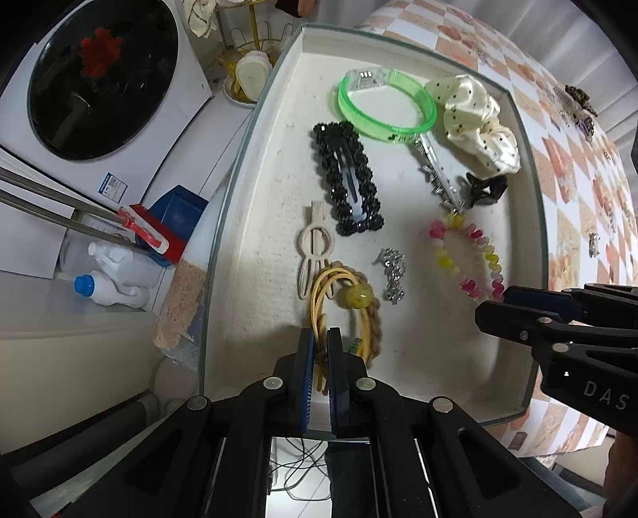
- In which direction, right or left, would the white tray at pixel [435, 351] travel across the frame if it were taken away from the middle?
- Right
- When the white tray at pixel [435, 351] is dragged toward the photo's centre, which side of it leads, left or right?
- Left
